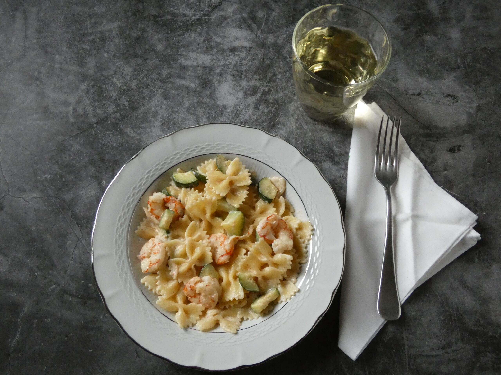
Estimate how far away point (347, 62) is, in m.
0.419
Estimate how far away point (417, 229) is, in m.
0.453
